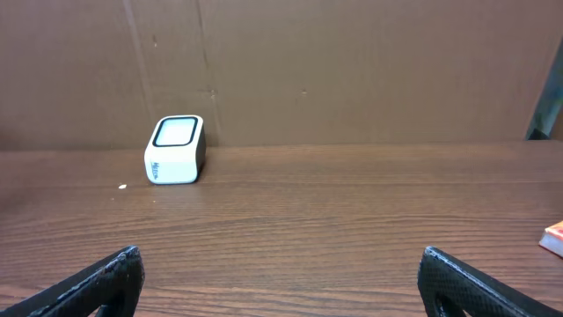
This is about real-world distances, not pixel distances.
The direct distance between point (314,202) and point (137,217) works out to 26.6 centimeters.
The direct distance between point (42,227) and point (430,92) works out to 71.0 centimeters.
The direct distance between point (240,113) and point (292,183) works out to 21.4 centimeters.
Relative to the camera, point (522,246) sits at a depth of 33.9 centimeters.
By my estimate, point (430,92) is 57.3 centimeters from the camera.
Depth-wise, of point (240,113) and point (137,217), the nearer is point (137,217).
